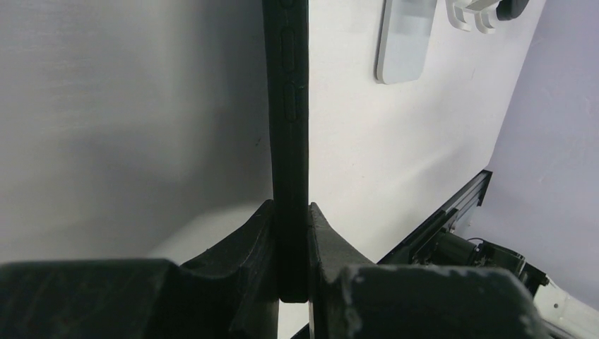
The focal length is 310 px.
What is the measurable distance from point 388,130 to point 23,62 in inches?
9.41

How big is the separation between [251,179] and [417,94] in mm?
196

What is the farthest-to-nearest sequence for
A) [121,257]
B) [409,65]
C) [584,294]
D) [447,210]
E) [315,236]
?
[584,294] → [447,210] → [409,65] → [121,257] → [315,236]

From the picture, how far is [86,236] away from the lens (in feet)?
0.384

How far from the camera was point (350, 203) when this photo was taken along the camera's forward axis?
0.265 meters

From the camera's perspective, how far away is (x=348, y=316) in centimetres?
3.0

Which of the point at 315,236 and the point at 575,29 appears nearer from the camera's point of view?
the point at 315,236

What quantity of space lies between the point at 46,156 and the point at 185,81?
0.054 meters

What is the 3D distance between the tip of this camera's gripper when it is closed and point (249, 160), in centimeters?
3.6

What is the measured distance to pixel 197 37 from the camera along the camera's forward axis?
12.1 cm

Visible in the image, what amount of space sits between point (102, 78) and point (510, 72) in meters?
0.629

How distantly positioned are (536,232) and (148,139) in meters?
0.827

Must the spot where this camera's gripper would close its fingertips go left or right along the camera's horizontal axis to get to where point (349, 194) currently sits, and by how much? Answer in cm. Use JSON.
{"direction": "right", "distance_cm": 4.3}

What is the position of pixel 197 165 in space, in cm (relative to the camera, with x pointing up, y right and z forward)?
(0.3, -4.9, 14.2)

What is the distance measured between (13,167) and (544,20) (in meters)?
0.784

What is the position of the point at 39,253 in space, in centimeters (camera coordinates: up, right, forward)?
(-2.9, -9.4, 10.7)

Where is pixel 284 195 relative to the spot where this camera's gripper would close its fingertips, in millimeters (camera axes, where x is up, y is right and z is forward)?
(9, -2, -46)

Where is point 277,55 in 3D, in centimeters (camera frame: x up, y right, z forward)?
(3.4, -0.8, 8.8)

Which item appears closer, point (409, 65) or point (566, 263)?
point (409, 65)

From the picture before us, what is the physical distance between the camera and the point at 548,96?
0.604 m

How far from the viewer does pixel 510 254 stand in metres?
0.432

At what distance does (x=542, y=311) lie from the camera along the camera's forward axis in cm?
42.5

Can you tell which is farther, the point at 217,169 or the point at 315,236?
the point at 217,169

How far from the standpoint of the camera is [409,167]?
0.336 meters

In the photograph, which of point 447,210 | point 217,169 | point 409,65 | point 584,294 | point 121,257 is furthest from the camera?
point 584,294

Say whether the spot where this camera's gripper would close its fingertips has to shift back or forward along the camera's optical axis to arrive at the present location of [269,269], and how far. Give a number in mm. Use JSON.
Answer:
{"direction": "back", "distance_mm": 52}

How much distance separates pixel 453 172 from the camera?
484 millimetres
